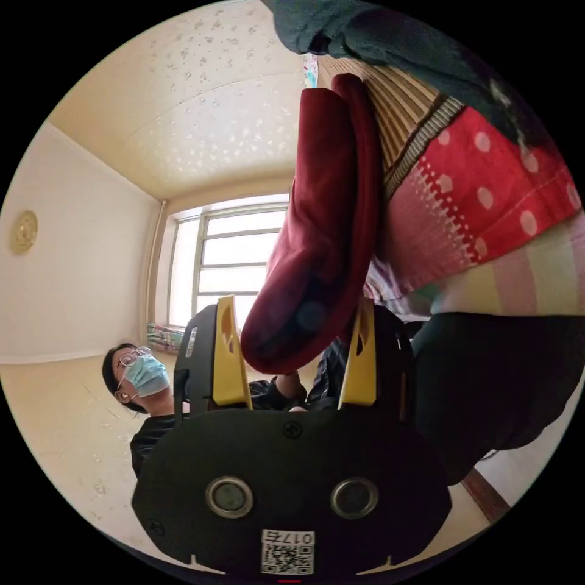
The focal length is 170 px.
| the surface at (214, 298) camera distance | 2.23 m |
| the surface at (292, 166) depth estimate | 1.83 m |
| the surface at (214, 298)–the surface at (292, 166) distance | 2.07 m |
